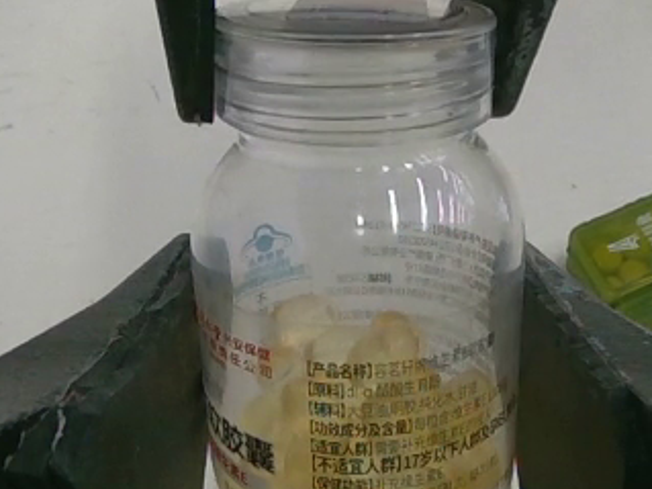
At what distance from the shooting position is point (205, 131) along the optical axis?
0.331 meters

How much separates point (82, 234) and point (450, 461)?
233 mm

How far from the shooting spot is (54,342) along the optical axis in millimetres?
98

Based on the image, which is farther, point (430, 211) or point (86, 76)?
point (86, 76)

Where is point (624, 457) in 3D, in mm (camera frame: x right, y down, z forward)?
(27, 19, 74)

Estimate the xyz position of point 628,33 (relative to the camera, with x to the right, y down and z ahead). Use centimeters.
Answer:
(12.9, -9.0, 32.9)

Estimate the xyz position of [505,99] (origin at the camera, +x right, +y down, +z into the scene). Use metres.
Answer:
(0.028, -0.022, 0.120)

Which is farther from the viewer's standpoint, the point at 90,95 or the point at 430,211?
the point at 90,95

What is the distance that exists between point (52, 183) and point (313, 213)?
249mm

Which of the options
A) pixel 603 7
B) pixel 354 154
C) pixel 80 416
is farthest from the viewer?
pixel 603 7

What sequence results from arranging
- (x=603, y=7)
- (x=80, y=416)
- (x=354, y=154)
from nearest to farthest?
1. (x=80, y=416)
2. (x=354, y=154)
3. (x=603, y=7)

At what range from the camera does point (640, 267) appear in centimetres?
25.5

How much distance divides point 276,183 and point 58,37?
298 millimetres

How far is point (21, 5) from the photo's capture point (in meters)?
0.378

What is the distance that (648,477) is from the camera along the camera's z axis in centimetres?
6.7

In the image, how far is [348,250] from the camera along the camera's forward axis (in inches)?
4.12

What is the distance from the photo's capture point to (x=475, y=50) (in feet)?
0.333

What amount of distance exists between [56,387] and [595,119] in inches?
10.70

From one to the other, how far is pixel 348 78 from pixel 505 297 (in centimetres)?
4.1

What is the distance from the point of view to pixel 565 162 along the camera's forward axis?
304mm

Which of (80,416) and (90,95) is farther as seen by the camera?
(90,95)

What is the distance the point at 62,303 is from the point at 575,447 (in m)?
0.244

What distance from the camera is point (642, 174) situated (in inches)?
11.72
